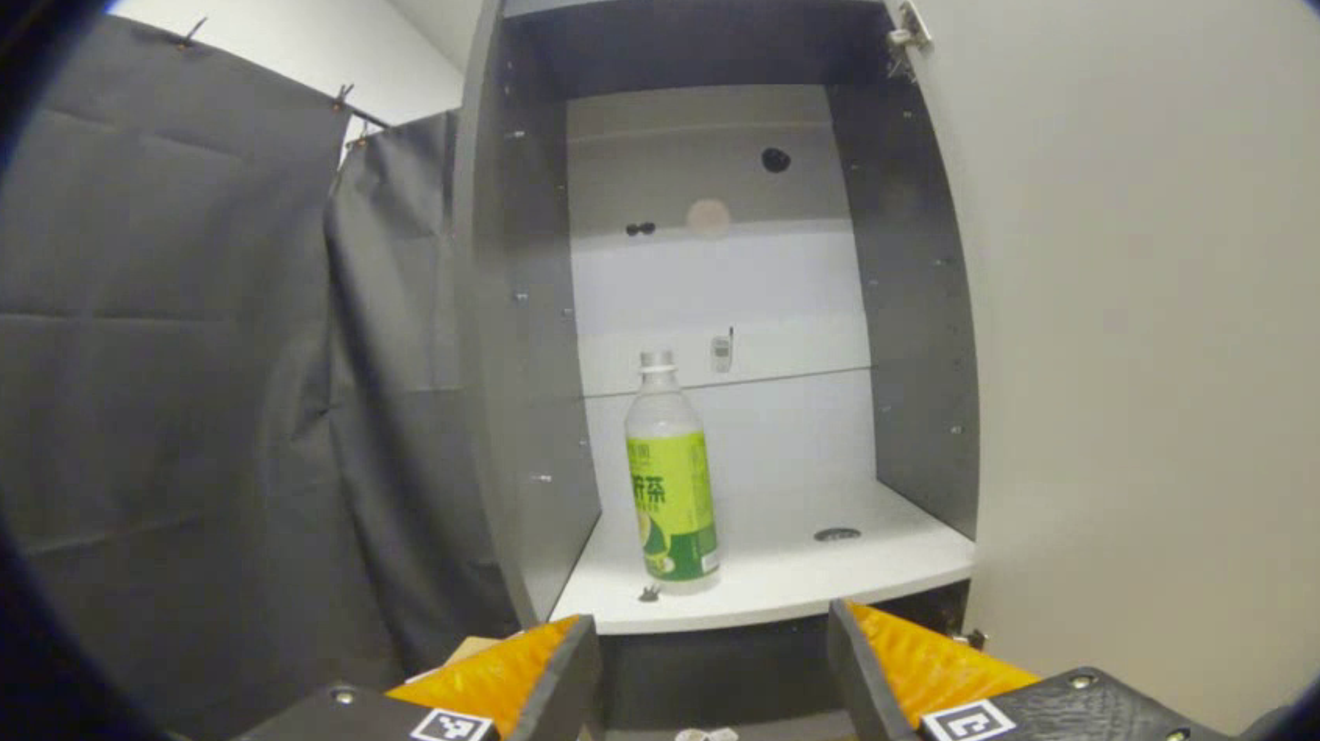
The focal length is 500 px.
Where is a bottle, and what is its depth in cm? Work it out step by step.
Pixel: (665, 429)
Opposite edges: (631, 476), (707, 466)
Size in the image = sqrt((707 - 631)**2 + (476 - 466)**2) = 77 px
Actual size ~ 5.7 cm
Depth = focal length * actual size / size in the image = 500 * 5.7 / 77 = 37.0 cm
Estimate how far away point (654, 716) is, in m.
0.396
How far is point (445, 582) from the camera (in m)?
0.874
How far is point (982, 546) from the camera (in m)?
0.328
